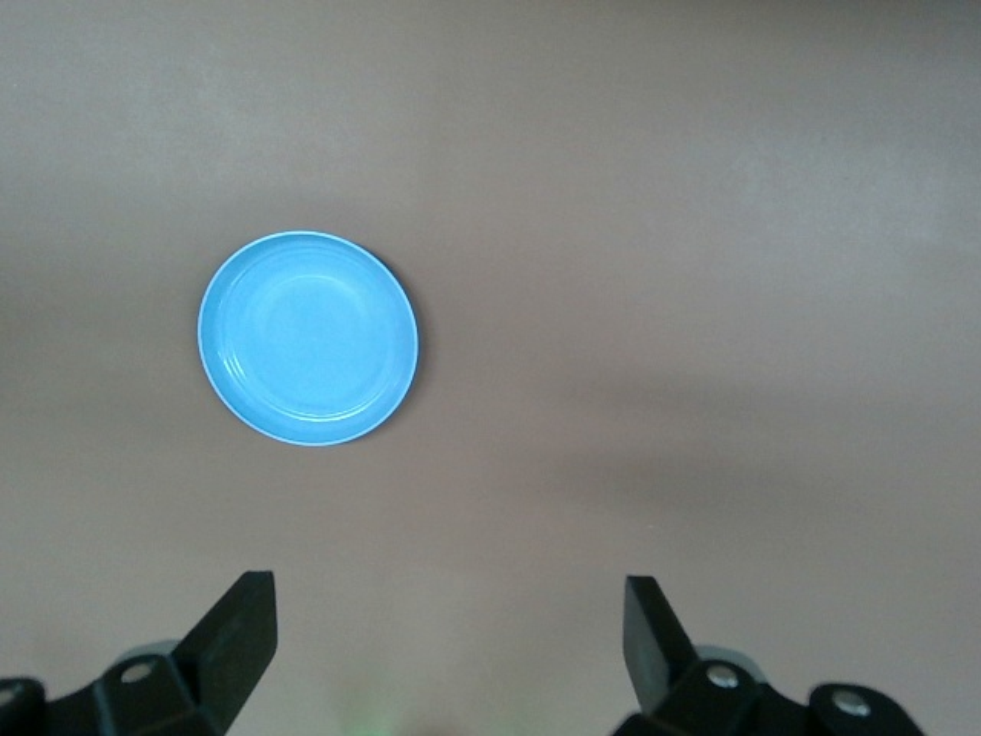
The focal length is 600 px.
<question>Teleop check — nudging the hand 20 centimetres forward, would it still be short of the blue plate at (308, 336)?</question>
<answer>yes</answer>
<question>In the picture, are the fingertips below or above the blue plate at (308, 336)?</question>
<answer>below</answer>
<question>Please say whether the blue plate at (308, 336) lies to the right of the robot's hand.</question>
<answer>no</answer>
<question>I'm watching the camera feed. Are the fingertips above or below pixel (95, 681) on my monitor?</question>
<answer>above</answer>
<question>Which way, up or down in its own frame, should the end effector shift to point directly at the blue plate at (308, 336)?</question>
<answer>up</answer>
